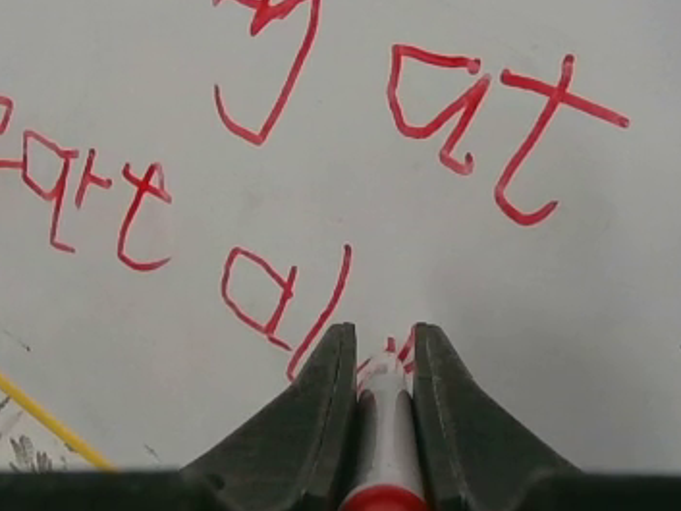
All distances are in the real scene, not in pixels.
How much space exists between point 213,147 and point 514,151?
0.09 metres

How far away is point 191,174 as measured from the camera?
0.22 meters

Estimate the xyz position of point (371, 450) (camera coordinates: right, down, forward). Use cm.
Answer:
(0.4, 2.4, 9.4)

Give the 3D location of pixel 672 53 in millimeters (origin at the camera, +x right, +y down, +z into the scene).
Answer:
(66, -40, 145)

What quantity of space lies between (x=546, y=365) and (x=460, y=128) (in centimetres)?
6.1

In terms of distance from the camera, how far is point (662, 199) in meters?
0.15

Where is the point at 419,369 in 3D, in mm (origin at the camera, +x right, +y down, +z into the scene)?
(13, 18, 123)

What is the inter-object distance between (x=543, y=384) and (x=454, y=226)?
0.04m

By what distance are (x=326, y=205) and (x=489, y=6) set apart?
0.217ft

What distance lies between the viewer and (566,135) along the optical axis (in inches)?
6.33

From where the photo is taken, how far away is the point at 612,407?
0.17 m

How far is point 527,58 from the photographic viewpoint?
16.0 cm

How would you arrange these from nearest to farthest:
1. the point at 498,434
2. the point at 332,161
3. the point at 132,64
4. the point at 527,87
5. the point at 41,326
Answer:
1. the point at 498,434
2. the point at 527,87
3. the point at 332,161
4. the point at 132,64
5. the point at 41,326

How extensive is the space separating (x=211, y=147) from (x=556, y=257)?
10.0 centimetres

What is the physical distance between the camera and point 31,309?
0.28 m

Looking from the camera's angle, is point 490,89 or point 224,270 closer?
point 490,89

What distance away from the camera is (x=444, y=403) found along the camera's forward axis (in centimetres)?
10.5

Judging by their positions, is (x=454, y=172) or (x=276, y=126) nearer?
(x=454, y=172)

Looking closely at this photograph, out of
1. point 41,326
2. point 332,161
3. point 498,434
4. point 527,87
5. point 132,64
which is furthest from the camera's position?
point 41,326

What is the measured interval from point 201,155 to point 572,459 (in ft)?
0.42

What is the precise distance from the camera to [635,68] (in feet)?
0.49

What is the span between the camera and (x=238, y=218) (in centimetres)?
21.6

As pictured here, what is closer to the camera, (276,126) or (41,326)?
(276,126)
